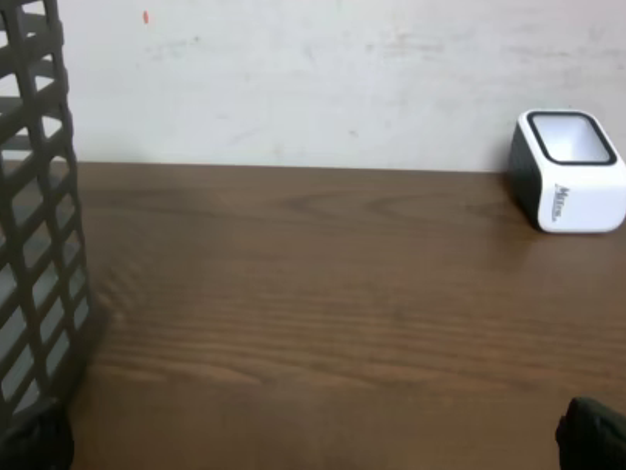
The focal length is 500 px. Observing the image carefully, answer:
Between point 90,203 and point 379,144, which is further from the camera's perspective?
point 379,144

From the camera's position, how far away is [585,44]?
0.547m

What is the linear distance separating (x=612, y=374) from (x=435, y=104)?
0.358 meters

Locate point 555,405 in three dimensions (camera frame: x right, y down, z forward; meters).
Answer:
(0.151, 0.107, 0.308)

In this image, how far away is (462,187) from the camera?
1.901ft

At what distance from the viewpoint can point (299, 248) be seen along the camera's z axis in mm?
466

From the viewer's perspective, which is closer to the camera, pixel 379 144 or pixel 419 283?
pixel 419 283

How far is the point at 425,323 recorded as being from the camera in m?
0.376

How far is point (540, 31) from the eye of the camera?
0.543 meters

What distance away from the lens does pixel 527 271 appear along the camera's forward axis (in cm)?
43.7

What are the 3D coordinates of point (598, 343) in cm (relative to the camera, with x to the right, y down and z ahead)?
(20.6, 7.9, 35.7)

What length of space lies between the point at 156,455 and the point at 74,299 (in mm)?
101

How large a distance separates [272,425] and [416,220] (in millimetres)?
284

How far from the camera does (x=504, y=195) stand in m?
0.565

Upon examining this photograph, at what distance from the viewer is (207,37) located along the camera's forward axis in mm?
559

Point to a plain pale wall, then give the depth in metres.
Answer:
(325, 64), 0.568 metres

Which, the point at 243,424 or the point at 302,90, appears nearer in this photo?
the point at 243,424

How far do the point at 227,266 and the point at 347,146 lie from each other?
25.0cm
